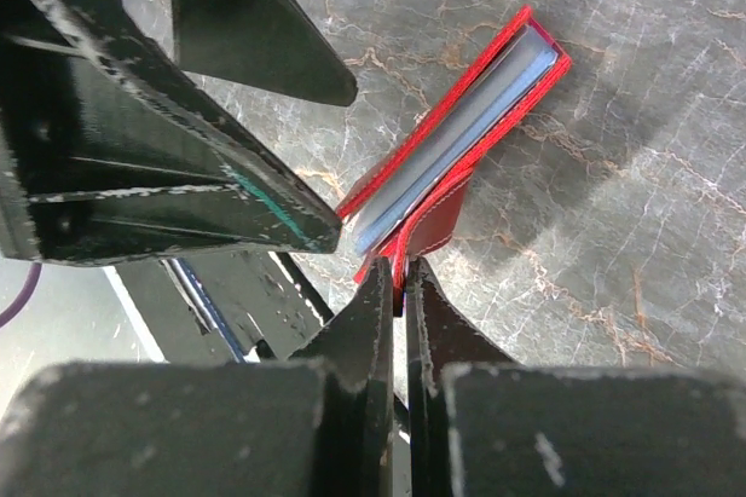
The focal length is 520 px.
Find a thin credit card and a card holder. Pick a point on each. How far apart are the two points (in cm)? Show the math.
Thin credit card: pixel (525, 61), depth ≈ 16.1 cm
Card holder: pixel (422, 233), depth ≈ 18.7 cm
Difference in the image plane ≈ 6.3 cm
Depth difference = 18.7 - 16.1 = 2.6 cm
Straight-line distance = sqrt(difference in the image plane^2 + depth difference^2) = sqrt(6.3^2 + 2.6^2) = 6.8 cm
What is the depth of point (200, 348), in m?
0.32
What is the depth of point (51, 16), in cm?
9.7
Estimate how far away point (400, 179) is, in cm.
17.9
